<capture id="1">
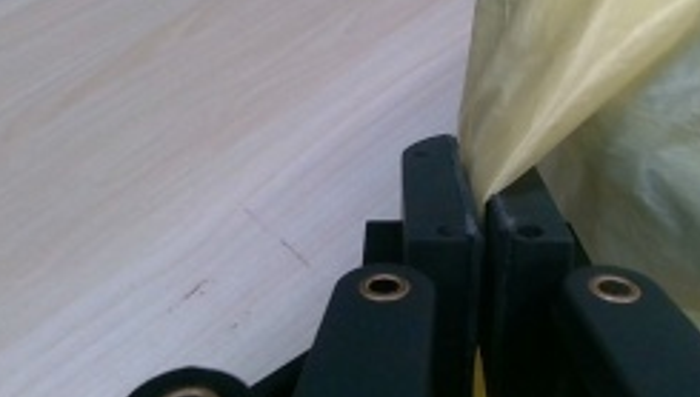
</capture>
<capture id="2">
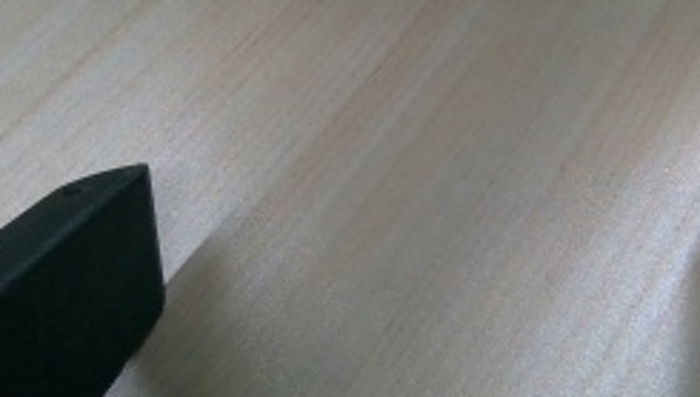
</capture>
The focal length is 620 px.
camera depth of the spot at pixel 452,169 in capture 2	0.106 m
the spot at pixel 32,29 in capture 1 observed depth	0.390 m
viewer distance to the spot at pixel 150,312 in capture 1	0.287 m
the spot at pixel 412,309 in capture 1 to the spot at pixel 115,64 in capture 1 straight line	0.348 m
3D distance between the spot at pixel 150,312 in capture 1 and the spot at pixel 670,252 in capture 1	0.233 m
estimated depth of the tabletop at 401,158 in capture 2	0.108 m
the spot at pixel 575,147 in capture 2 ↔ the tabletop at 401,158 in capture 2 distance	0.031 m
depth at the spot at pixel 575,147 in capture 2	0.106 m
